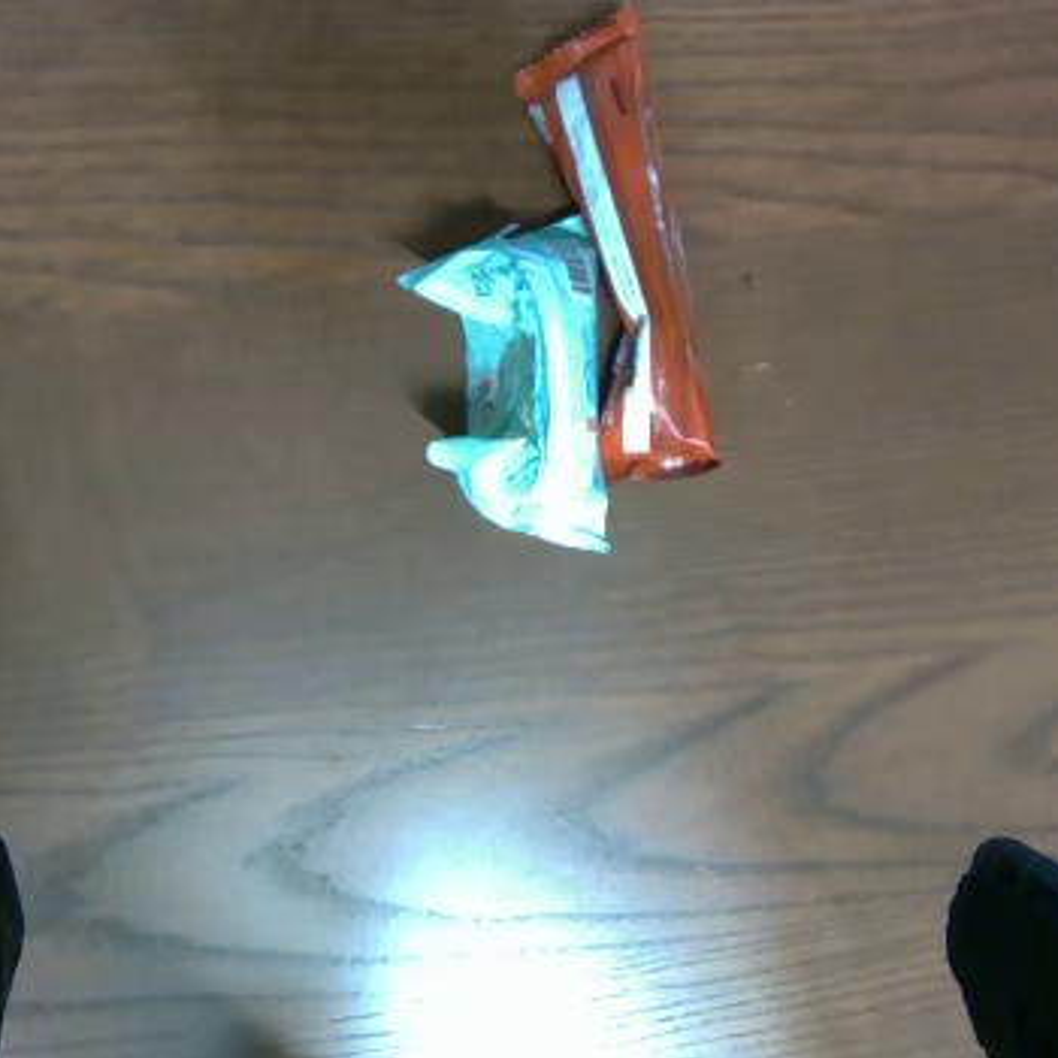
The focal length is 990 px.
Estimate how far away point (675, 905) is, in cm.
38.9
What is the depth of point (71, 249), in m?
0.367
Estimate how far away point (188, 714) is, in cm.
37.1
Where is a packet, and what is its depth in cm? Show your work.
Pixel: (515, 282)
Opposite edges: (493, 237), (540, 536)
Size in the image = sqrt((540 - 493)^2 + (536 - 237)^2) = 303 px
Physical size: about 10.6 cm
Depth = focal length * physical size / size in the image = 990 * 10.6 / 303 = 34.6 cm
